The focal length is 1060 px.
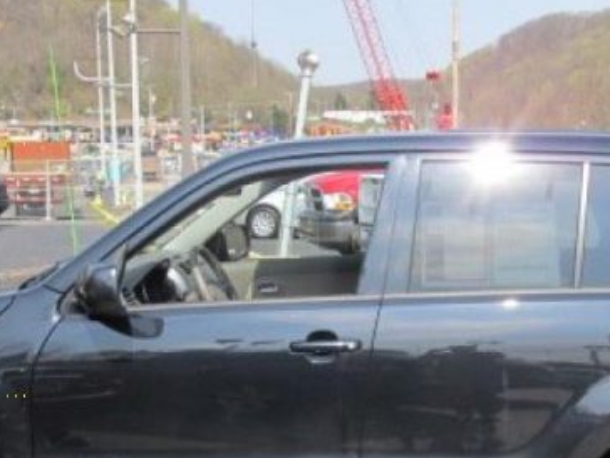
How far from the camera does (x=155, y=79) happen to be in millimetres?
80973

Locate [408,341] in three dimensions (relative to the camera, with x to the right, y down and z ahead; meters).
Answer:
(0.35, 0.38, 3.53)

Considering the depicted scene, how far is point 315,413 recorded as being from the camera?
11.7 feet

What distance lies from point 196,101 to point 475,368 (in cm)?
7162

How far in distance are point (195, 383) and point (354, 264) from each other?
910 millimetres

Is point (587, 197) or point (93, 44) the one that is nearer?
point (587, 197)

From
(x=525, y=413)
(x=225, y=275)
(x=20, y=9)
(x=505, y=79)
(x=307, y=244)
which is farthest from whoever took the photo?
(x=20, y=9)

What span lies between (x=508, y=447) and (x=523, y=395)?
0.60 ft

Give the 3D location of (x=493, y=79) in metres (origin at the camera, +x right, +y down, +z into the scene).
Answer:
(3.27, -2.57, 18.51)

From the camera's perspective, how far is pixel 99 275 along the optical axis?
3.63 m

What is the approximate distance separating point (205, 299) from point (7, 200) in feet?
86.1

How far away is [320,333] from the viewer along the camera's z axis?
358 centimetres

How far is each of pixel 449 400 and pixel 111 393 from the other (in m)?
1.17

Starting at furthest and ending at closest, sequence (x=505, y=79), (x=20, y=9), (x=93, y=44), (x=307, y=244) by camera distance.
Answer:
(x=93, y=44) → (x=20, y=9) → (x=505, y=79) → (x=307, y=244)

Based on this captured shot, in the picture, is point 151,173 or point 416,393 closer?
point 416,393

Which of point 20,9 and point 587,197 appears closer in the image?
point 587,197

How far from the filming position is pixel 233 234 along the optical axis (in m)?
4.98

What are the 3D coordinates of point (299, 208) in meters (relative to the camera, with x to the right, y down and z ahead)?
(-0.03, -0.10, 5.69)

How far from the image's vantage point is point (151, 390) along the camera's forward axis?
12.0ft

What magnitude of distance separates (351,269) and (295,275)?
57 centimetres

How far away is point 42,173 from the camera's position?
3598cm

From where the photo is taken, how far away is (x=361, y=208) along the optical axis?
4.08 m

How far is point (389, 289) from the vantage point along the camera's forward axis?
143 inches
